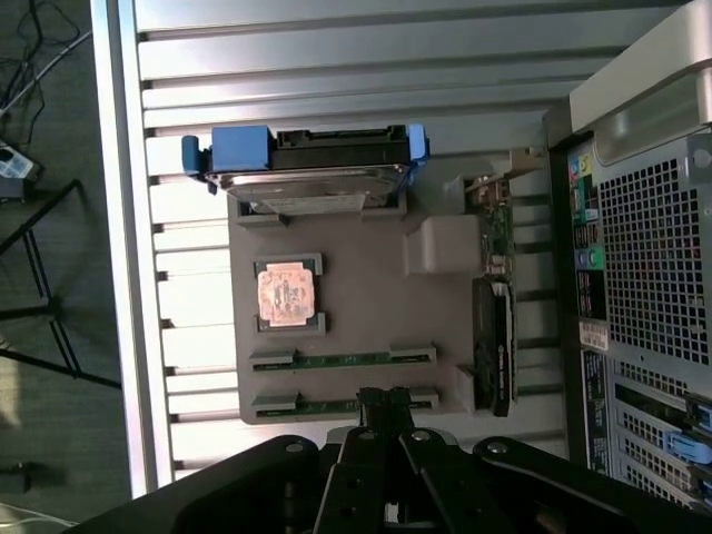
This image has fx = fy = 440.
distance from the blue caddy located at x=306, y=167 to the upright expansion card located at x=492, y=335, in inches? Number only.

6.6

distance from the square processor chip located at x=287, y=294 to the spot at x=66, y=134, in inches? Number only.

46.8

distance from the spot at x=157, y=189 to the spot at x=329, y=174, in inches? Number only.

8.5

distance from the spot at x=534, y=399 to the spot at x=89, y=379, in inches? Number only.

43.1

